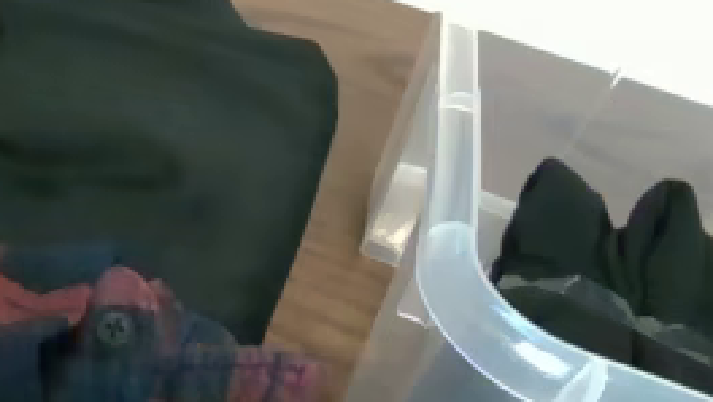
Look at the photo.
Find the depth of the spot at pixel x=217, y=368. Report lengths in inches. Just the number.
9.0
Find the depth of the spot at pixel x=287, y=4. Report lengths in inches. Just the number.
21.7
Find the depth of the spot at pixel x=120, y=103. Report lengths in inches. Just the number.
12.8
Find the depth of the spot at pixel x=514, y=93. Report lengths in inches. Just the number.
16.5
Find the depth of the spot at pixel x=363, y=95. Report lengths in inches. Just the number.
19.6
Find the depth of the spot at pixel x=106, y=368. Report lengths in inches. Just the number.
8.3
